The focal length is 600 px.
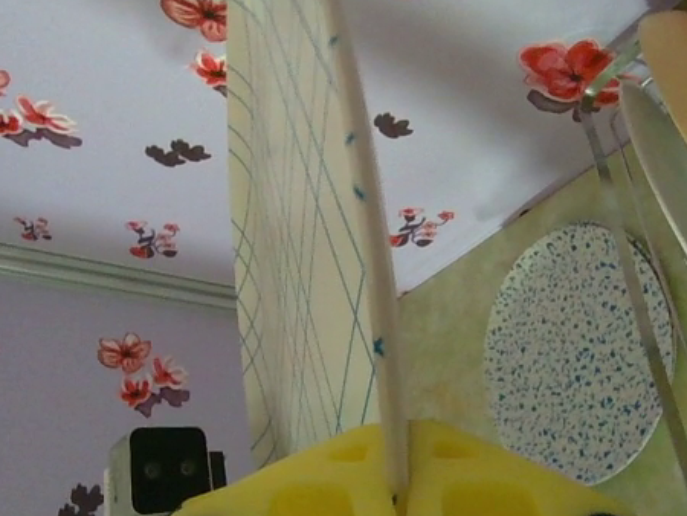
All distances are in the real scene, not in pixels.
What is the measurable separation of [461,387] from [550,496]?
2.345 ft

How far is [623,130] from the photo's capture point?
1.829 ft

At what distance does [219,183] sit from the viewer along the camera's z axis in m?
0.69

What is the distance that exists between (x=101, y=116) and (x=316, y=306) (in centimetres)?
53.2

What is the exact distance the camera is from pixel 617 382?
51.3 cm

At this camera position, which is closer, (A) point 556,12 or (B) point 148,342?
(A) point 556,12

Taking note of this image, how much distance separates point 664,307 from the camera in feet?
1.57

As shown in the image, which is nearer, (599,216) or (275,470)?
(275,470)

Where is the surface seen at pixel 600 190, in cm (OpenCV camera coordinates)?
(26.5, -7.0, 59.1)

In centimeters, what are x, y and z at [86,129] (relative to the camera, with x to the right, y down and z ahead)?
(-25.7, -13.0, 60.6)

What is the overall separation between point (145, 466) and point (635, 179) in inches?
19.29

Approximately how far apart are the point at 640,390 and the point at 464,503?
0.49 m

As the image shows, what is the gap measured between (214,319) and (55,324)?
0.22m

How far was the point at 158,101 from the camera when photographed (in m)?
0.56

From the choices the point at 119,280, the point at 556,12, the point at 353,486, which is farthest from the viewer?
the point at 119,280

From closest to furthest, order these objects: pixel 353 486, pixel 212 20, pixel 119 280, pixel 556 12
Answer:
pixel 353 486 < pixel 556 12 < pixel 212 20 < pixel 119 280

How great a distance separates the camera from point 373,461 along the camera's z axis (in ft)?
0.26

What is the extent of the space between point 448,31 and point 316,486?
455 millimetres

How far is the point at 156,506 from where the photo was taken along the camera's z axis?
287 mm

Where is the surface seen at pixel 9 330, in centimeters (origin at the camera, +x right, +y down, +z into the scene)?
(-43.7, 9.4, 81.8)

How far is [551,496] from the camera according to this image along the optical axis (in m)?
0.07

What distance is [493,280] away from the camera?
2.418ft

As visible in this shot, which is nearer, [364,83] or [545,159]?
[364,83]
